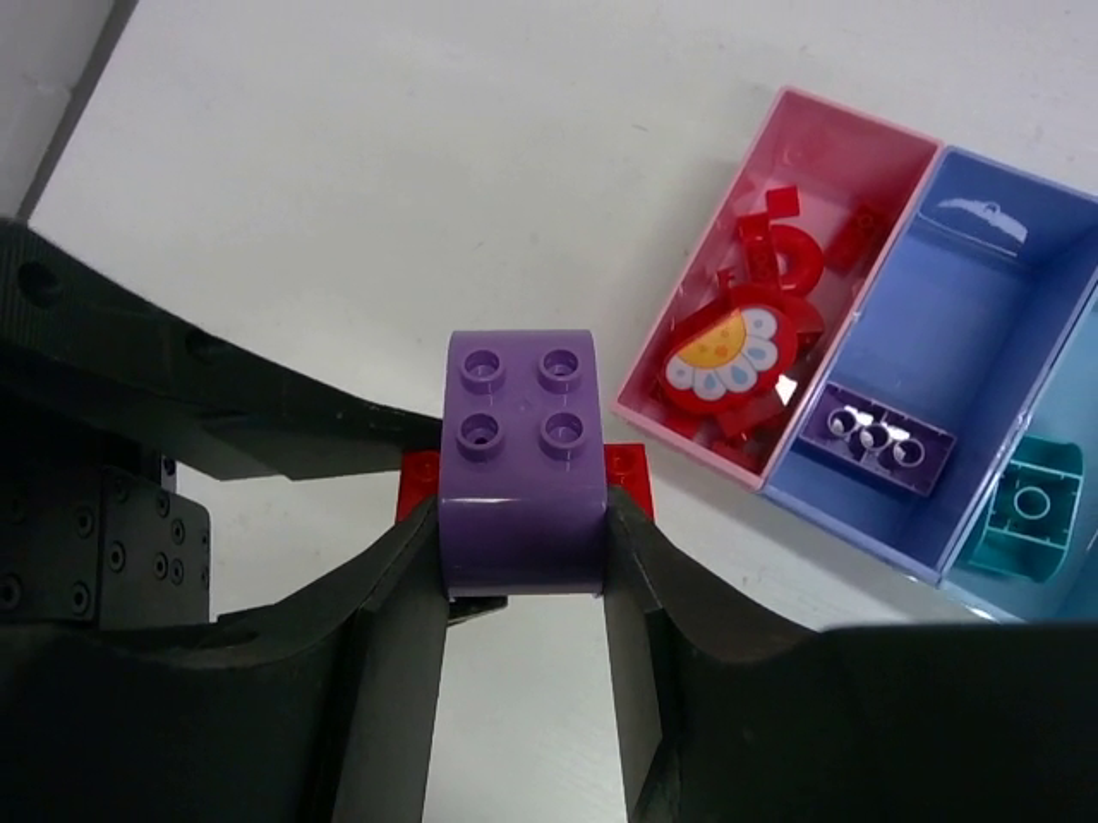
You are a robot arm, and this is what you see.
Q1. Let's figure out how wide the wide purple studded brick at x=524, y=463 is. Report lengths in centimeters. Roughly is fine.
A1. 3 cm.

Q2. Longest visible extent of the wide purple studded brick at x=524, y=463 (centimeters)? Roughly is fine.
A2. 5 cm.

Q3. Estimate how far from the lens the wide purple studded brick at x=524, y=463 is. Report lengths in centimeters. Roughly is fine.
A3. 13 cm.

